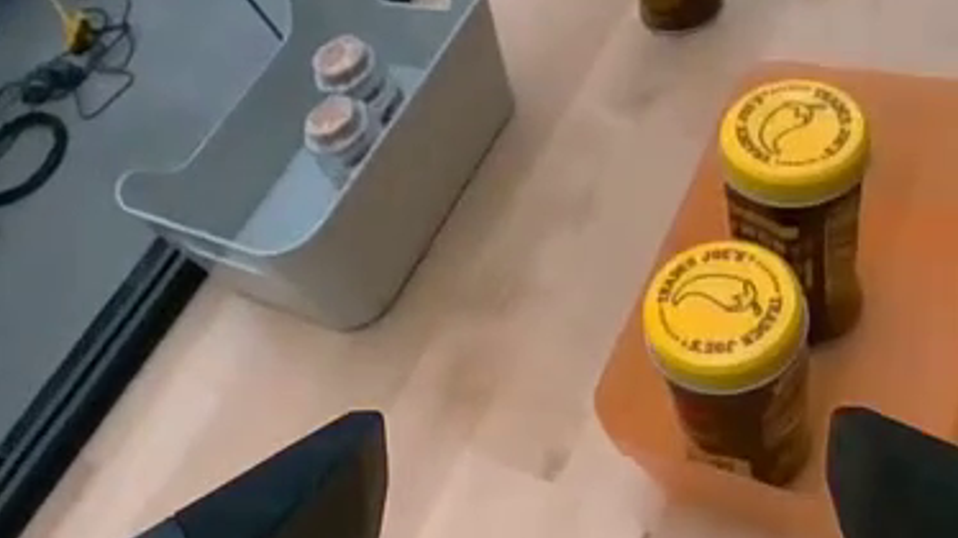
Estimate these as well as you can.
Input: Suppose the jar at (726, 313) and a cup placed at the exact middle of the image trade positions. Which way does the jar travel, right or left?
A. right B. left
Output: B. left
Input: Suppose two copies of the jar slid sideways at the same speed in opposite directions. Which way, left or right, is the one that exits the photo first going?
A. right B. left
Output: A. right
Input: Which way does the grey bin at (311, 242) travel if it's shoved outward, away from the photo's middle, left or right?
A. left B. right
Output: A. left
